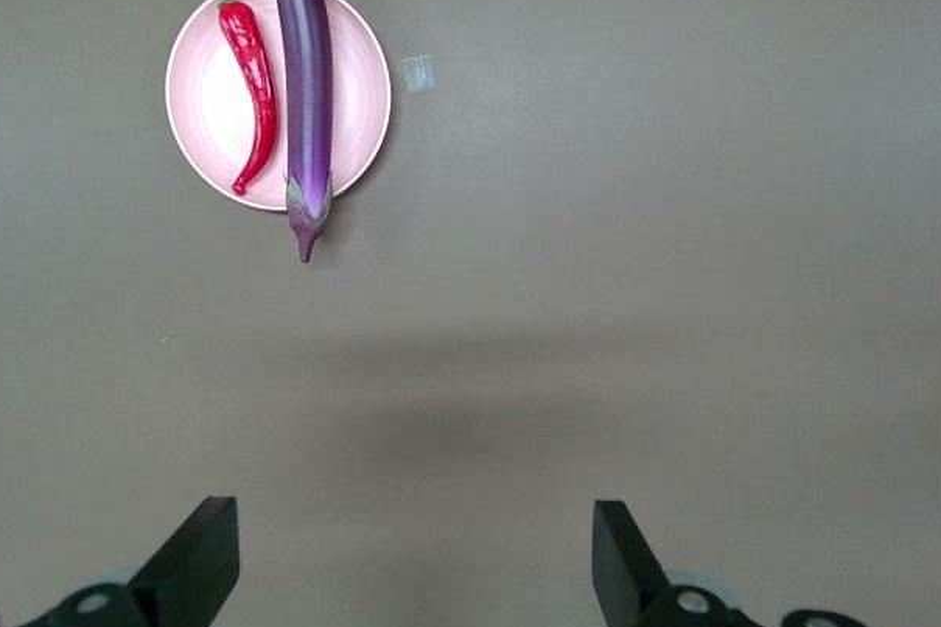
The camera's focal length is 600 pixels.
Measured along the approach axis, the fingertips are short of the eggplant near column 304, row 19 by 0.334 m.
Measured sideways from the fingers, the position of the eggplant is 0.111 m left.
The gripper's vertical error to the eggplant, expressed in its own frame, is 0.244 m up.
